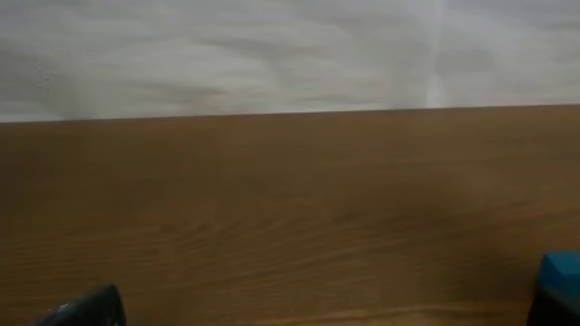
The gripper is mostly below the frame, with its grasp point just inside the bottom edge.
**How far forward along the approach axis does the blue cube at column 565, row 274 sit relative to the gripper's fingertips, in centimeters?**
18.5

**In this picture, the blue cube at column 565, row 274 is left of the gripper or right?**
right

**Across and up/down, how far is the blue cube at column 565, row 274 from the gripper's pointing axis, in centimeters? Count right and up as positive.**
(17.4, -14.8)

